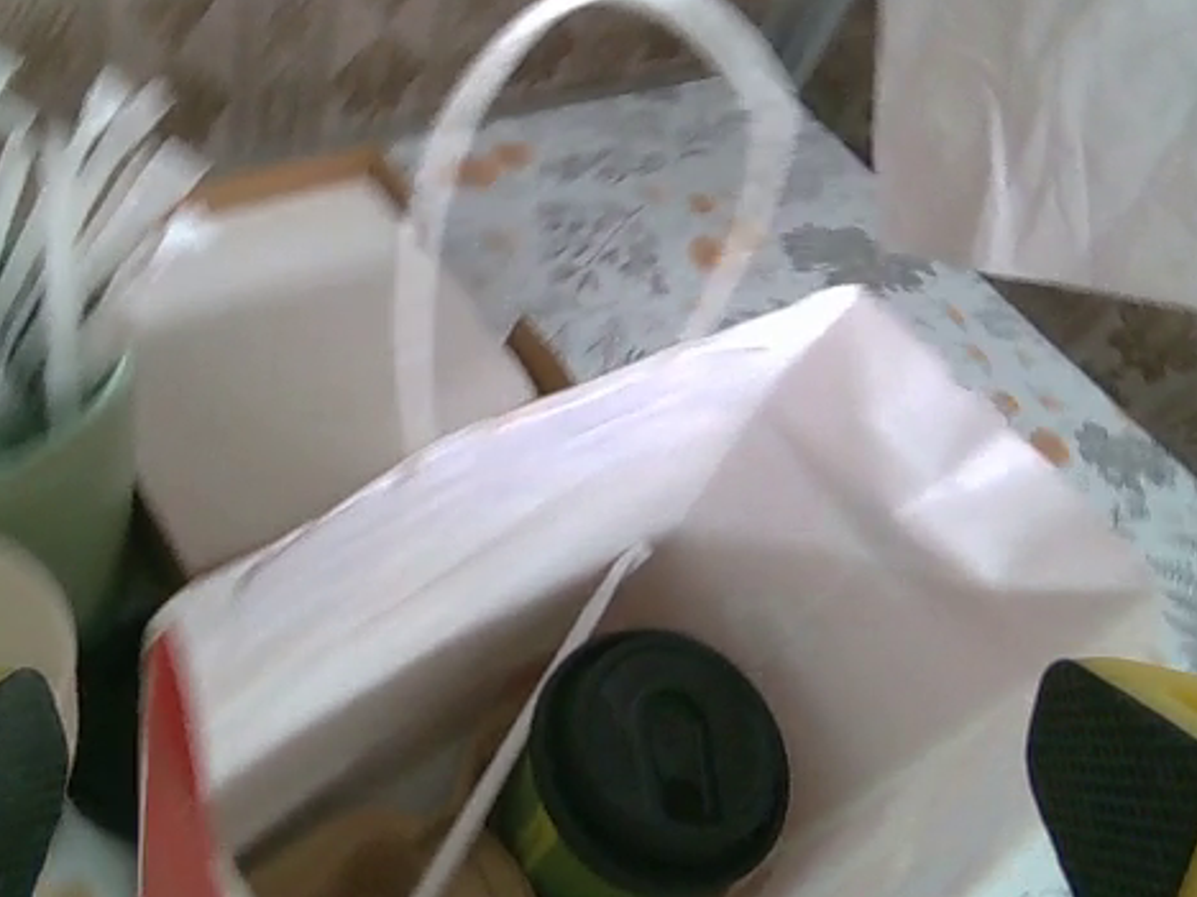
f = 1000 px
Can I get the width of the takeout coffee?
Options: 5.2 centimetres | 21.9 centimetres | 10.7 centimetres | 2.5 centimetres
10.7 centimetres
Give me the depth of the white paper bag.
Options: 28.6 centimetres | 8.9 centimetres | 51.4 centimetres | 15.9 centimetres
28.6 centimetres
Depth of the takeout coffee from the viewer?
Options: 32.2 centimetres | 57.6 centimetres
32.2 centimetres
